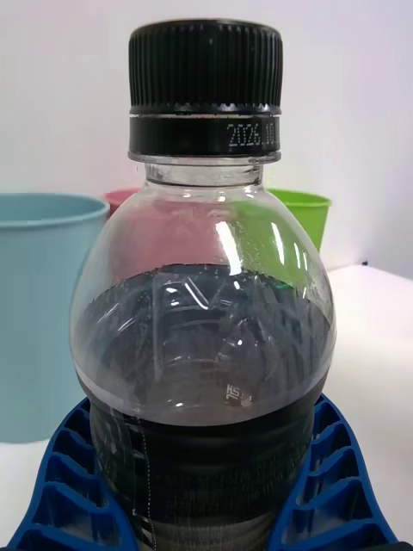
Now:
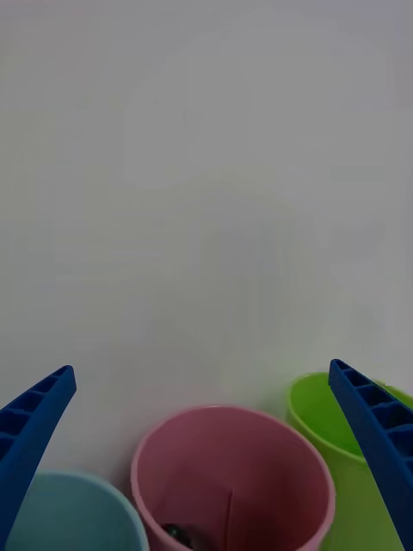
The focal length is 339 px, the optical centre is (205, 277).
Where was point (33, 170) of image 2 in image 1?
out of view
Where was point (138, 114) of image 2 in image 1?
out of view
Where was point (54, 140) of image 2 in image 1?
out of view
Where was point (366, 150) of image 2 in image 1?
out of view
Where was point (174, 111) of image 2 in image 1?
out of view
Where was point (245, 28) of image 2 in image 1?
out of view
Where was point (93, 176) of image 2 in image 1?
out of view
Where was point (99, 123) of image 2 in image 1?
out of view
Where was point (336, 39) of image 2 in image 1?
out of view
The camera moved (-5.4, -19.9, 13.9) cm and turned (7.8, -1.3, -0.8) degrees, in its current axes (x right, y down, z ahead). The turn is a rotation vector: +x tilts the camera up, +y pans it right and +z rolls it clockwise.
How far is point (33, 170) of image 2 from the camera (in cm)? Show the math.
In image 1: out of view, so can't triangulate
Estimated depth ~ 27.3 cm
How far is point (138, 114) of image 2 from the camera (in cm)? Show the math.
In image 1: out of view, so can't triangulate
Estimated depth ~ 30.6 cm
